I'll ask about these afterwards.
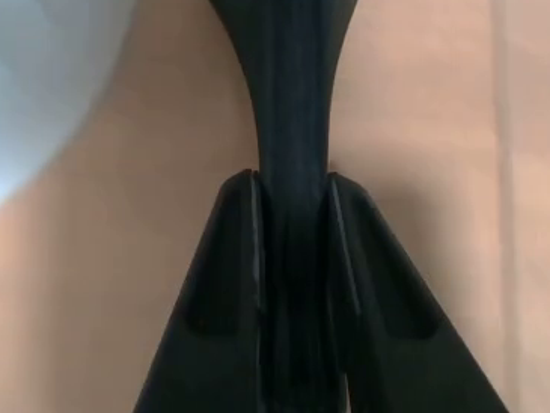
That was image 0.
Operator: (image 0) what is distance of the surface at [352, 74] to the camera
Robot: 6 inches
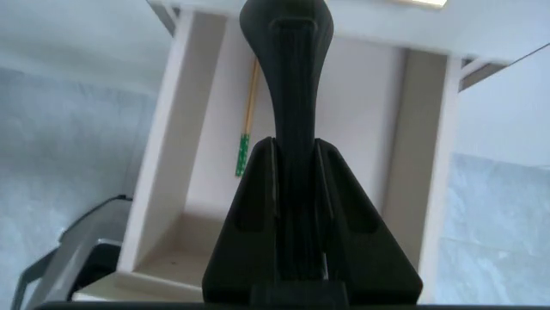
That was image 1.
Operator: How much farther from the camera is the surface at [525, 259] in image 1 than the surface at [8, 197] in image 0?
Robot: 25 inches
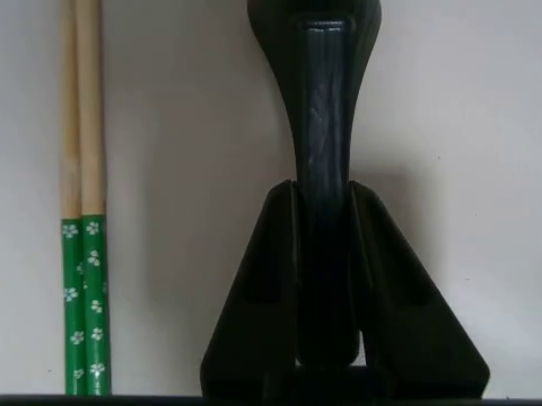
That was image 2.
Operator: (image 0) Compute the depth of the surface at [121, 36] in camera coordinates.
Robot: 6 inches
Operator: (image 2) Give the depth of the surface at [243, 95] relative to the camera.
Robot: 6 inches
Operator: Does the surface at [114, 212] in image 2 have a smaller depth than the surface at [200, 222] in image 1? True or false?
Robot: true
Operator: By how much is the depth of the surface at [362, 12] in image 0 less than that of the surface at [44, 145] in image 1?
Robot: 29 inches
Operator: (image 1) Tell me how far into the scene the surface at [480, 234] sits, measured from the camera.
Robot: 30 inches
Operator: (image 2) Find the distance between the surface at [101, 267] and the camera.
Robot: 6 inches
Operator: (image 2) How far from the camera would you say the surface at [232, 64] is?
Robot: 6 inches
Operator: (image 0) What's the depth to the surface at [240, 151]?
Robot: 5 inches
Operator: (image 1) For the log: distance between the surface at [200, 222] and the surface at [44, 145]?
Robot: 29 inches
